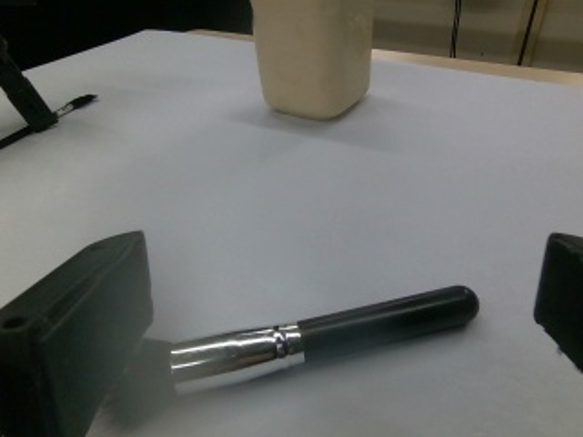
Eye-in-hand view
Prompt: What is the distance between the camera and the brush handle near [357, 328]? Give it in centimetres.
Response: 16.2

Prompt: what is distance of the spot at [164, 50] to the camera
Give it in centimetres.
Response: 56.1

Prompt: the spot at [509, 261] vs the spot at [195, 40], which is further away
Response: spot at [195, 40]

Prompt: Find which of the spot at [552, 28] and the spot at [4, 150] lies farther from the camera.
Response: spot at [552, 28]

Prompt: please estimate depth for the spot at [195, 59]
Give it in centimetres.
Response: 51.4

Prompt: Estimate the camera's range to the spot at [279, 108]. Give it in centimetres.
Response: 35.5

